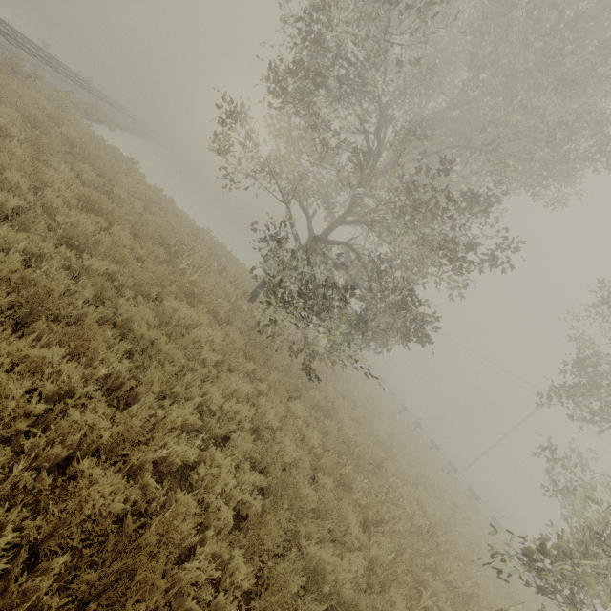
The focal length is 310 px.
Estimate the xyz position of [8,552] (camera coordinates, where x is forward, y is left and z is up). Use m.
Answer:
(2.28, 2.22, -1.84)

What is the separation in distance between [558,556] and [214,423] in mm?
6087

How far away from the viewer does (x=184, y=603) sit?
2.81 meters

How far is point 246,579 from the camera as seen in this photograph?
10.6 feet

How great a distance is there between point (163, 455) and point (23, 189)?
5.34 meters

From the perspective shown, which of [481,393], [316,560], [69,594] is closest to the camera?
[69,594]

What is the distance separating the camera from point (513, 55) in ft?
29.3

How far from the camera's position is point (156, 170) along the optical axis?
28656mm

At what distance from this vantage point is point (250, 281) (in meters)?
17.9

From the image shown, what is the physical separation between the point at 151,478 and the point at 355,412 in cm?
1020

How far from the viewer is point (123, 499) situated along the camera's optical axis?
9.41ft

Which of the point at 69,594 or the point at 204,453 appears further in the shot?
the point at 204,453

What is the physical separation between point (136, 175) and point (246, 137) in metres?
6.69

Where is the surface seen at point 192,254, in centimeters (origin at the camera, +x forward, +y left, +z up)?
(1080, 400, 181)

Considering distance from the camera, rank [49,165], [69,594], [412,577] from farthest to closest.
[49,165] → [412,577] → [69,594]

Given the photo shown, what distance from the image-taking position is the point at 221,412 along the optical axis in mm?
5426

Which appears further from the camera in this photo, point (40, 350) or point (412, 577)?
point (412, 577)

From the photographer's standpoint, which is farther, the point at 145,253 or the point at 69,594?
the point at 145,253

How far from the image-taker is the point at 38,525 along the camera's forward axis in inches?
95.3

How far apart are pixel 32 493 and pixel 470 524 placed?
17469mm
